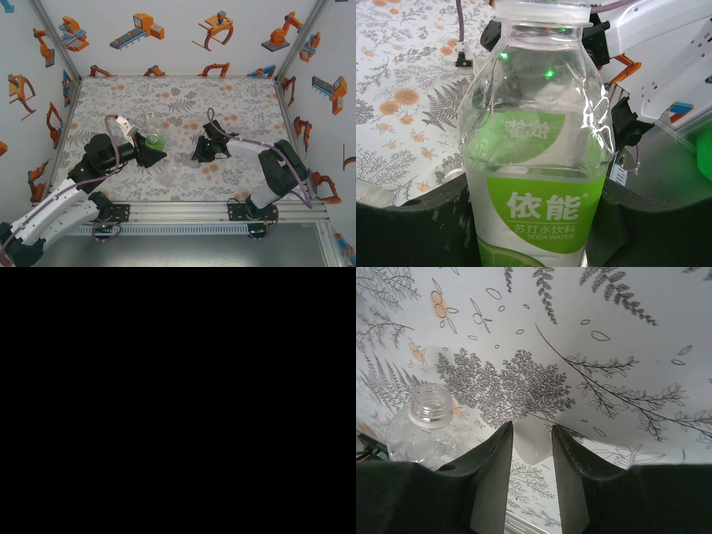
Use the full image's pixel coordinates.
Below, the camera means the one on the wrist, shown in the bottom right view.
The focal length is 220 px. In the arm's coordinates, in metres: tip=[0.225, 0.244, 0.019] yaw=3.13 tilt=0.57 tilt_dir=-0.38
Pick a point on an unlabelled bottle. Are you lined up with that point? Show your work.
Unlabelled bottle: pixel (431, 429)
Going straight down, the gripper lands at: (538, 420)
Gap right in the picture ≈ -0.066 m
Gap up in the picture ≈ -0.008 m
Picture right, in the arm's axes = (cos(yaw), sin(yaw)) = (cos(3.13), sin(3.13)) = (-1.000, 0.012)
Picture up, in the arm's axes = (-sin(yaw), cos(yaw)) = (-0.012, -1.000)
Move = gap right * picture right + gap up * picture up = -0.066 * (-1.000, 0.012) + (-0.008) * (-0.012, -1.000) = (0.066, 0.007) m
Goal = tip + move = (0.225, 0.244) + (0.066, 0.007) = (0.291, 0.251) m
Length of the move = sqrt(0.066^2 + 0.007^2) = 0.066 m
Lined up (within 0.02 m)? 0.066 >= 0.02, so no
